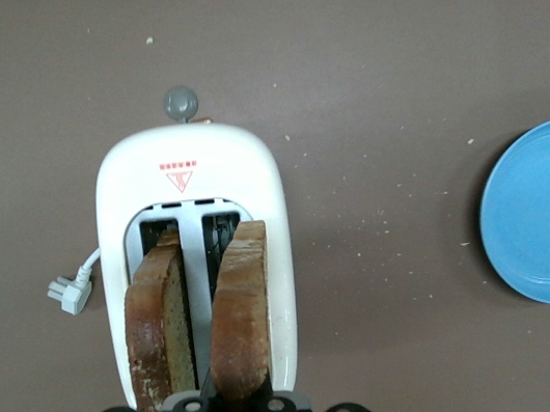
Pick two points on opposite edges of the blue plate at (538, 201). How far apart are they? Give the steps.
True size ≈ 18.3 cm
Edge pixels: (537, 127), (537, 300)
Size in the image = 300 − 127 = 173 px
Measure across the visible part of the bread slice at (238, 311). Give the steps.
True size ≈ 1.8 cm
Edge pixels: (213, 311), (267, 311)
Size in the image = 267 − 213 = 54 px
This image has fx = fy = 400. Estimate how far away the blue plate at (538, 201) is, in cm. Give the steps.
Depth = focal length × true size / size in the image = 400 × 18.3 / 173 = 42.3 cm
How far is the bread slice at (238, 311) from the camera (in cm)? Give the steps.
Depth = focal length × true size / size in the image = 400 × 1.8 / 54 = 13.3 cm
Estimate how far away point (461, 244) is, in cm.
43.8
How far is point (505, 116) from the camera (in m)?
0.42
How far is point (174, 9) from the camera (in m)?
0.40
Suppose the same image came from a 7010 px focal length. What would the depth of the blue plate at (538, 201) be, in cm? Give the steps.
Depth = focal length × true size / size in the image = 7010 × 18.3 / 173 = 741.5 cm
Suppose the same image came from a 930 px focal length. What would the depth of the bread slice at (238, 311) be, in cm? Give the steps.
Depth = focal length × true size / size in the image = 930 × 1.8 / 54 = 31.0 cm
